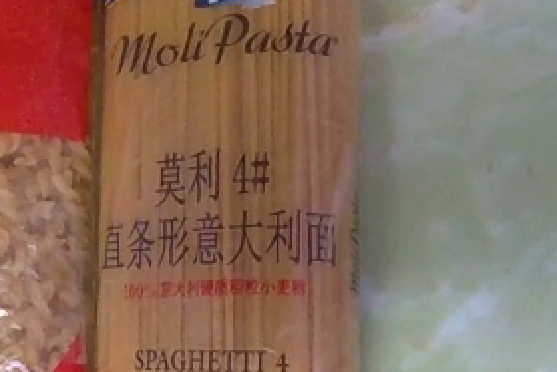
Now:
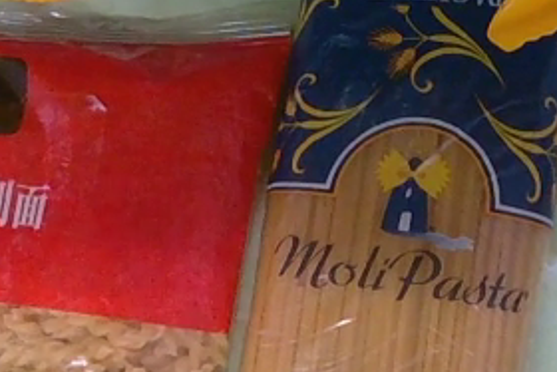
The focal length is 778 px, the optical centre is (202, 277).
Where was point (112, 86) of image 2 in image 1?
out of view
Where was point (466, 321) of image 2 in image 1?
[280, 68]
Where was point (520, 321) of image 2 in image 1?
[334, 65]
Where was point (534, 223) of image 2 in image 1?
out of view
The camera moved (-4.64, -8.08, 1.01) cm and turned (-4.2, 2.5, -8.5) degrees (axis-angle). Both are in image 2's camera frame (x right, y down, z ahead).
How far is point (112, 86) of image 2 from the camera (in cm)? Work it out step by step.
In image 1: out of view, so can't triangulate
Depth by eye ≈ 21.9 cm
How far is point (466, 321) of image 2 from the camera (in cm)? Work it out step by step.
In image 1: (280, 68)
Lens distortion: small
Without the rotation = (280, 68) rotated by (4.2, -2.5, 8.5) degrees = (282, 18)
Disparity in y = 18 − 321 = -303 px
Pixels from centre = 18 − 277 = -259 px
Depth = (focal length × move down − pixels from centre × move ahead) / disparity = (778 × (-8.08) − (-259) × 1.01) / (-303) = (-6286.24 − (-261.59)) / (-303) = -6024.65 / (-303) = 19.9 cm
